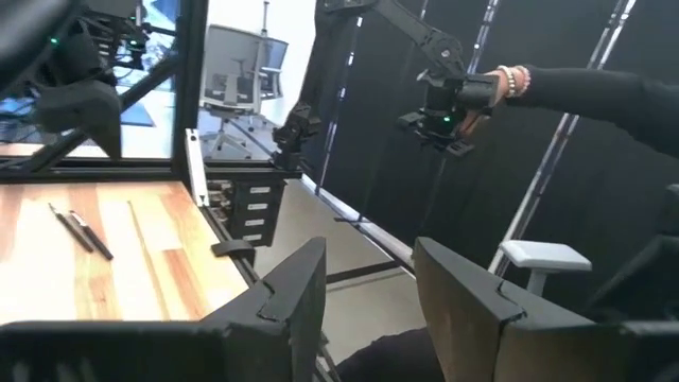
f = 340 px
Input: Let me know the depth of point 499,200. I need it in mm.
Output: 1730 millimeters.
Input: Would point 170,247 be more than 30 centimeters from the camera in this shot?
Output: Yes.
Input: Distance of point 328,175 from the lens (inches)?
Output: 110.5 inches.
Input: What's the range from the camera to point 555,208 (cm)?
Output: 154.5 centimeters.
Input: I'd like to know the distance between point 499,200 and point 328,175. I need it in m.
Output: 1.417 meters.
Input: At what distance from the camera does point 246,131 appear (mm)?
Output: 3470 millimeters.
